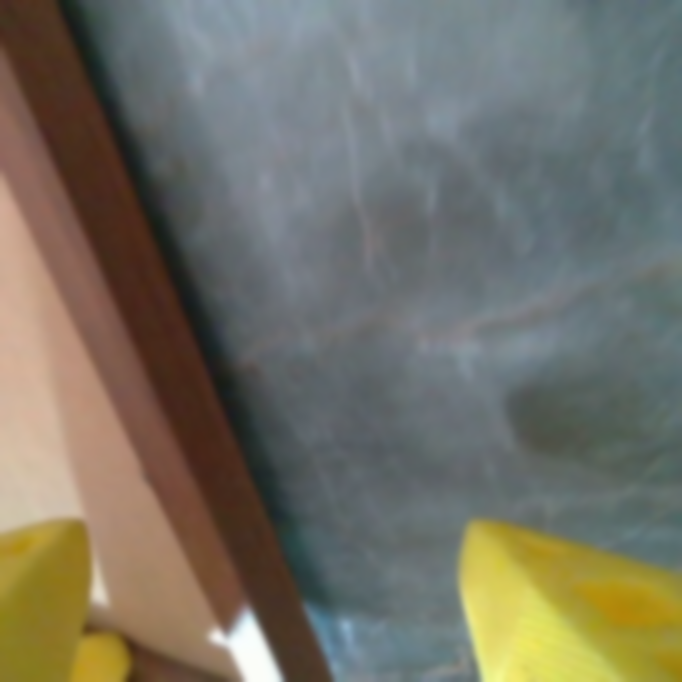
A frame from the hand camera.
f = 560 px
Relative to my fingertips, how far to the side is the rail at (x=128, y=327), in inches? left: 1.1
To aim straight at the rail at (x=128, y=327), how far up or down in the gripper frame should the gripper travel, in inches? up: 1.1
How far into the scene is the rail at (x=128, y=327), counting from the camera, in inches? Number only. 4.2
